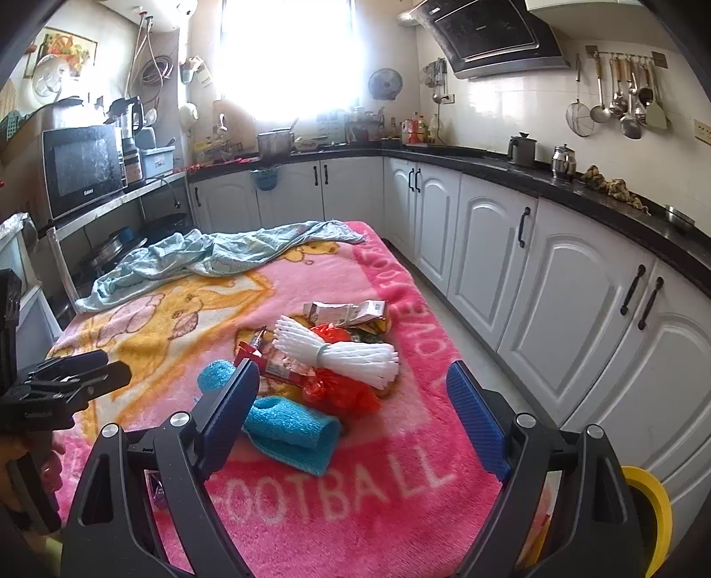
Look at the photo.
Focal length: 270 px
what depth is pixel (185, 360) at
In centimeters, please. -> 32.6 centimeters
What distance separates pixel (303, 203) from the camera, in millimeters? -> 1640 millimeters
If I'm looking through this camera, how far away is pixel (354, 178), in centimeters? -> 165.5 centimeters
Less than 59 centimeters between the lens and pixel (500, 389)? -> no
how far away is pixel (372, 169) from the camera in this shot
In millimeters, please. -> 1650 millimeters
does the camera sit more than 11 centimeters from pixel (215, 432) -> no
